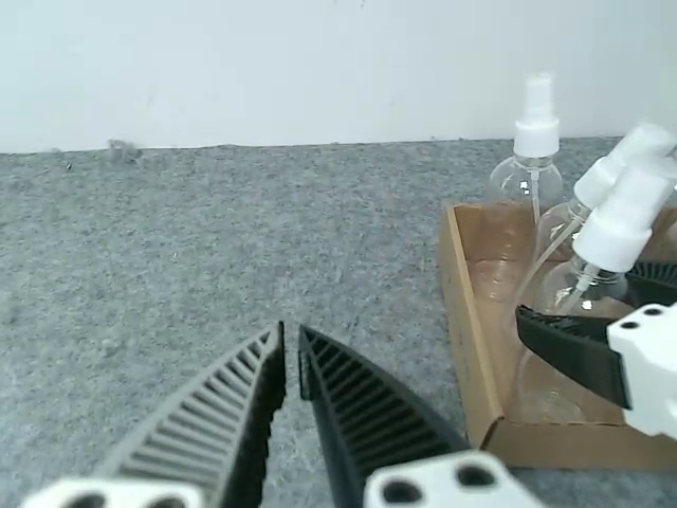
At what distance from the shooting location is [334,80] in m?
0.442

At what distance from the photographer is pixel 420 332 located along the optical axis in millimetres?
310

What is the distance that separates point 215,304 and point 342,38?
25.5 centimetres

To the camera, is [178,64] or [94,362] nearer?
[94,362]

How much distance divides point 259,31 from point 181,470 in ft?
1.328

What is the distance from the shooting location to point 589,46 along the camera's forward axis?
0.428 meters

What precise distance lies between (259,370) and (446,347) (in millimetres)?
216

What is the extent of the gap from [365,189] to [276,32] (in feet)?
0.507

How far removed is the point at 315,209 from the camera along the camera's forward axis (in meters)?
0.407

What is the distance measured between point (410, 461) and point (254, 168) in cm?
40.0

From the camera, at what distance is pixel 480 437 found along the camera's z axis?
232 millimetres

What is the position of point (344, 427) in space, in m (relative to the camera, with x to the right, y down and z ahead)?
(0.001, 0.033, 0.092)

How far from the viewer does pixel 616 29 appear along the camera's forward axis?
1.372 feet

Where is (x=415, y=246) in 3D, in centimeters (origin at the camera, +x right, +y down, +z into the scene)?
(6.0, -0.8, 37.1)

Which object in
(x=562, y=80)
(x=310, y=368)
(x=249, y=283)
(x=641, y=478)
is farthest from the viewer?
(x=562, y=80)

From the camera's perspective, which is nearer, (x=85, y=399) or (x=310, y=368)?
(x=310, y=368)

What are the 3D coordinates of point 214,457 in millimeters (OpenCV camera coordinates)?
(-21, 34, 81)

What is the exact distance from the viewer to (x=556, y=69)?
0.442 metres

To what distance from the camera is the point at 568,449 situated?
229 mm

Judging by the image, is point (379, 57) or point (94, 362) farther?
point (379, 57)

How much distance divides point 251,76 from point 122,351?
26.8 centimetres

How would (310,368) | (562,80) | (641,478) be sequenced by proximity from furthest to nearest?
1. (562,80)
2. (641,478)
3. (310,368)

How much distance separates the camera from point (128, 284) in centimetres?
34.6
